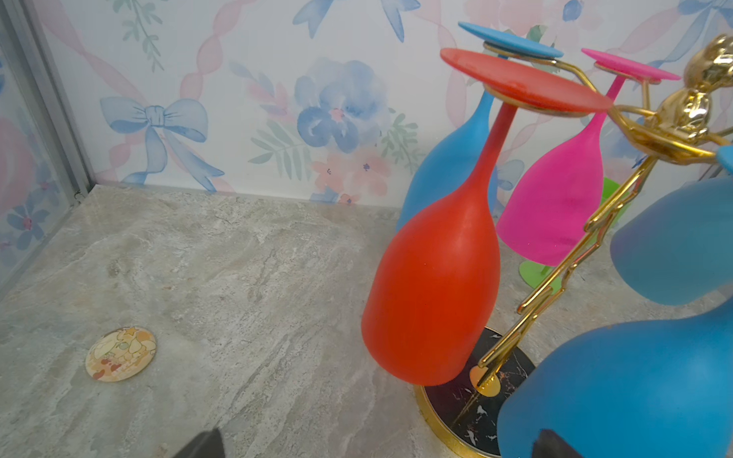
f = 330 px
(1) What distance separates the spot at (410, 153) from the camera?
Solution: 61cm
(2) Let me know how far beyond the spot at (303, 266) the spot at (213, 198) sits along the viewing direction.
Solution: 8cm
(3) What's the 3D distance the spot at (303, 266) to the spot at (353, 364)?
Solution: 16cm
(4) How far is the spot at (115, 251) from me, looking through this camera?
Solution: 44cm
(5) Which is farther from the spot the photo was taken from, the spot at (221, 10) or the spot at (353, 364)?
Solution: the spot at (221, 10)
